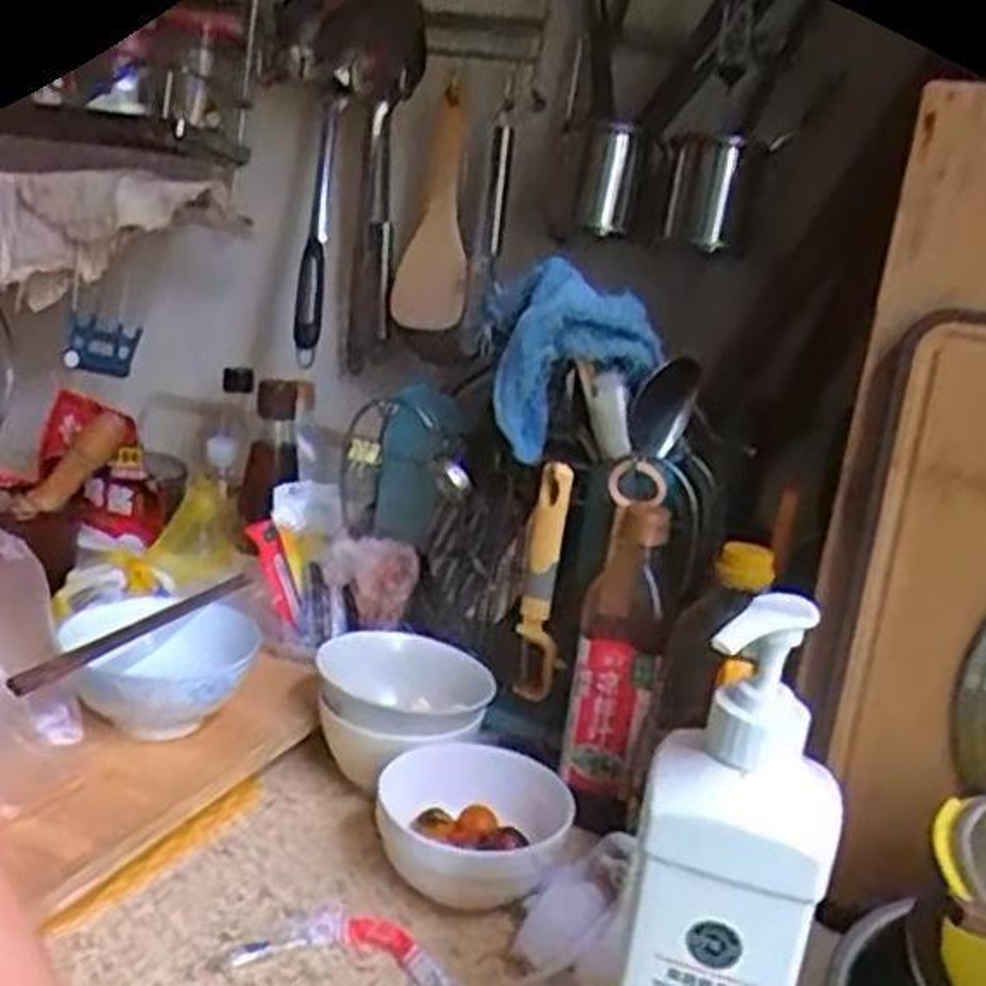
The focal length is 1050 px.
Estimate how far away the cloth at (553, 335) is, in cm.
74.3
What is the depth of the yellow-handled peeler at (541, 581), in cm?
80.5
